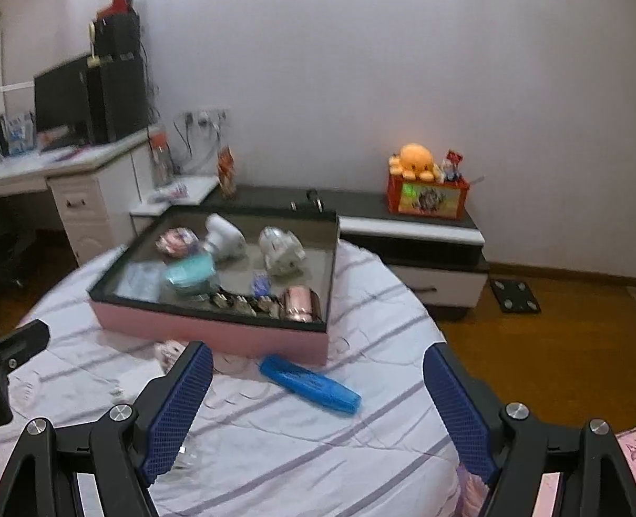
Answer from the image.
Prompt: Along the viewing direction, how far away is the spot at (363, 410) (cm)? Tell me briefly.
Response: I'd say 26.9 centimeters.

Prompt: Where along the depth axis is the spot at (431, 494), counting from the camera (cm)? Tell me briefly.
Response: 19.7 centimeters or so.

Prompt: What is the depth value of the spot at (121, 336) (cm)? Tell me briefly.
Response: Somewhere near 32.6 centimeters.

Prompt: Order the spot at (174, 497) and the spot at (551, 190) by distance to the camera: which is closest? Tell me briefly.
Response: The spot at (174, 497), it seems.

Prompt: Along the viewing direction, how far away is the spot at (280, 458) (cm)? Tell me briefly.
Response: Close to 22.8 centimeters.

